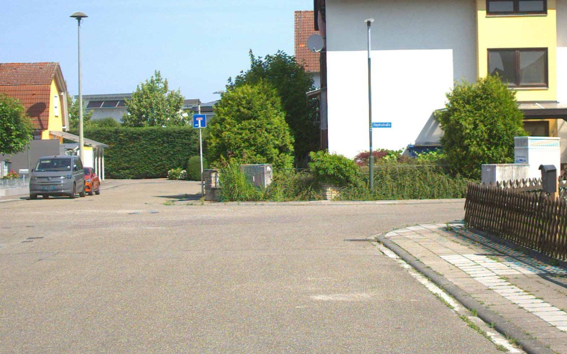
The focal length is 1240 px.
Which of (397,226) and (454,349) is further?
(397,226)

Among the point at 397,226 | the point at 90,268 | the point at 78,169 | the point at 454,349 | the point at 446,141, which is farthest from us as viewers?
the point at 78,169

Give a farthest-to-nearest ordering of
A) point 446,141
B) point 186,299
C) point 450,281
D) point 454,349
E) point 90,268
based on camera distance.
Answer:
point 446,141, point 90,268, point 450,281, point 186,299, point 454,349

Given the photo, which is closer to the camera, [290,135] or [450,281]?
[450,281]

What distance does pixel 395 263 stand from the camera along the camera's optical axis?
53.2ft

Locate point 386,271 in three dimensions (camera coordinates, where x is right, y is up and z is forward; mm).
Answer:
(1252, -1144, 15122)

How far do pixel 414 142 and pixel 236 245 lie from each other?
24100 mm

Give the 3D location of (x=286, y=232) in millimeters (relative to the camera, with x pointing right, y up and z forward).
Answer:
(53, -980, 21970)

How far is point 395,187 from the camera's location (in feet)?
117

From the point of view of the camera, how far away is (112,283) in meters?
13.8

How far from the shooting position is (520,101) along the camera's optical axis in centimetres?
3556

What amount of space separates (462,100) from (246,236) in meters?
16.4

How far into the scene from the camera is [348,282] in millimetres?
13828

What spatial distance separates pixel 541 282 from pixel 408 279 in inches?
59.7

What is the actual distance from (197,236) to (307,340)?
11.6 metres

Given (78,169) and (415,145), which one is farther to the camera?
(78,169)

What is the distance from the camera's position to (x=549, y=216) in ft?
54.2

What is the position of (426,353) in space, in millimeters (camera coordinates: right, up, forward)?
(1065, -1297, 9198)

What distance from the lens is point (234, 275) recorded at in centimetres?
1457

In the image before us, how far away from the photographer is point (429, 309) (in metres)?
11.7

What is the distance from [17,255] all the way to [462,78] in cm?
2708

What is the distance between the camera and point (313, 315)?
11.2 metres

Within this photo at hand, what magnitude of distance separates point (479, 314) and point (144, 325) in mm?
3108
